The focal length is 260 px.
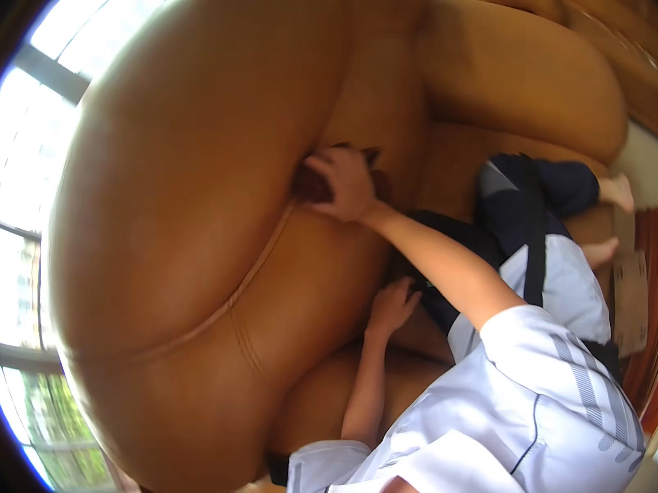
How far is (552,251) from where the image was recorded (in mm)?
260

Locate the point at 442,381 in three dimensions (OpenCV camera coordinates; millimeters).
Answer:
(123, 153, 235)

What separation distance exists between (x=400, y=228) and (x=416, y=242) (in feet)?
0.107

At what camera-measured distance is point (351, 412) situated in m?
0.315

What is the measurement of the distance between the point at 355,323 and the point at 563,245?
369 millimetres

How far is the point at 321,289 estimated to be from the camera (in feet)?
1.251

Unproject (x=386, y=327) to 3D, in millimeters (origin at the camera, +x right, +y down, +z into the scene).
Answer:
(88, 129, 378)

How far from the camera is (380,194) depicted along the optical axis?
16.32 inches

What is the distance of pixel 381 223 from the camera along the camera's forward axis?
13.12 inches

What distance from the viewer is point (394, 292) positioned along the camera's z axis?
41.4 cm

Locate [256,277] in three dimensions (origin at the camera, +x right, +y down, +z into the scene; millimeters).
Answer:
(-98, 41, 332)

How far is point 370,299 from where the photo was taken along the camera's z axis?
1.432 feet

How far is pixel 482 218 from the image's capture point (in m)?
0.404

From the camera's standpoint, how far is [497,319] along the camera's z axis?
165mm
